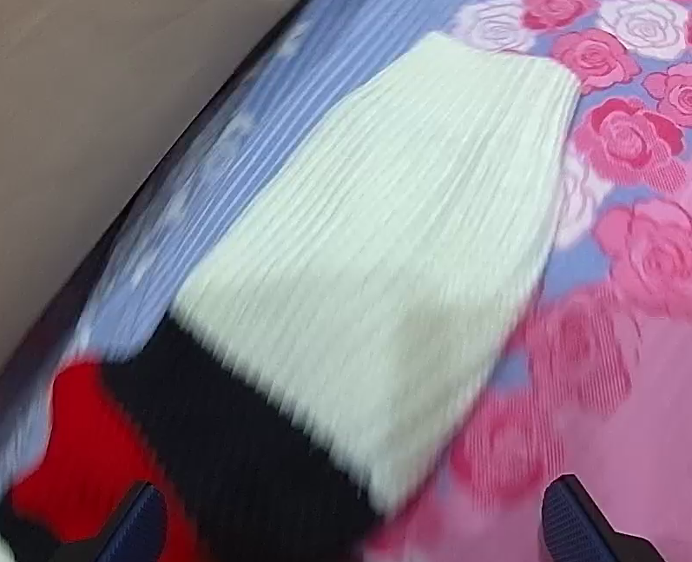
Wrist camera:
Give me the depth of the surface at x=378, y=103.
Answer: 19.2 cm.
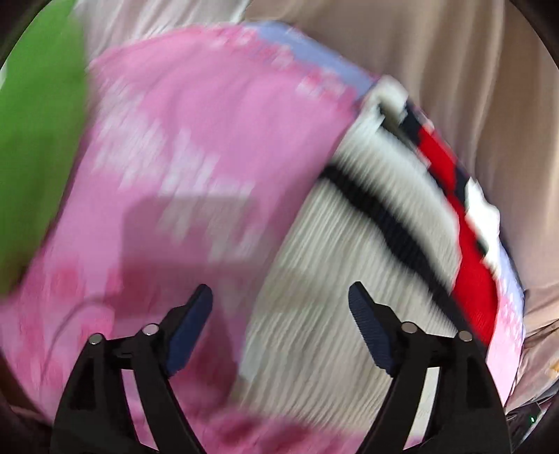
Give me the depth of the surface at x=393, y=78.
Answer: 40.7 cm.
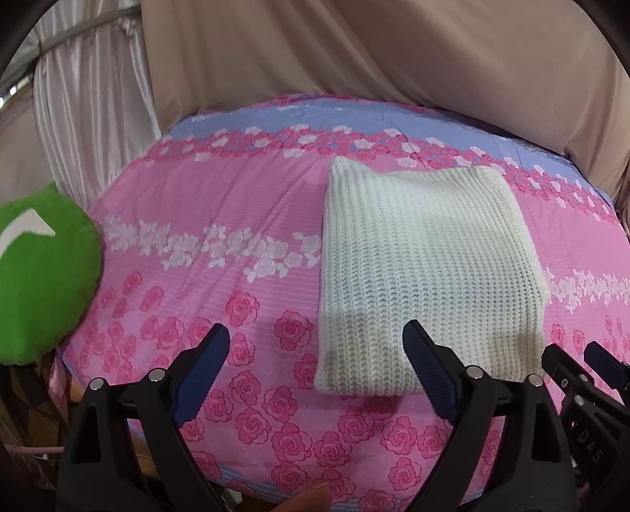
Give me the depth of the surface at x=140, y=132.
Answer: 49.2 cm.
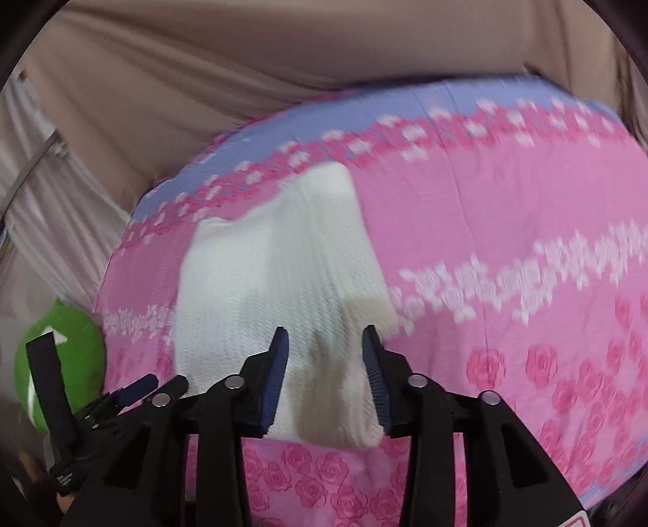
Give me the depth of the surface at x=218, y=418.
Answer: 6.1 cm.
